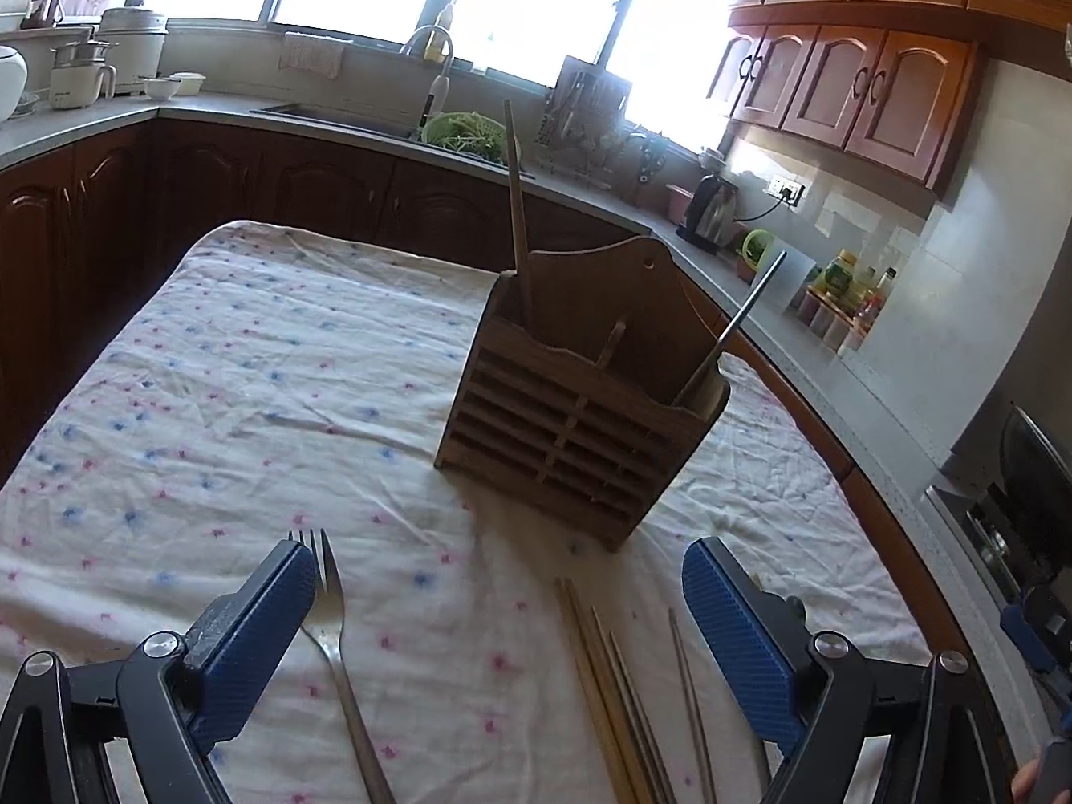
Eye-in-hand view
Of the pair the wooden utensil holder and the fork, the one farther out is the wooden utensil holder.
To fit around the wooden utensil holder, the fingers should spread 145 millimetres.
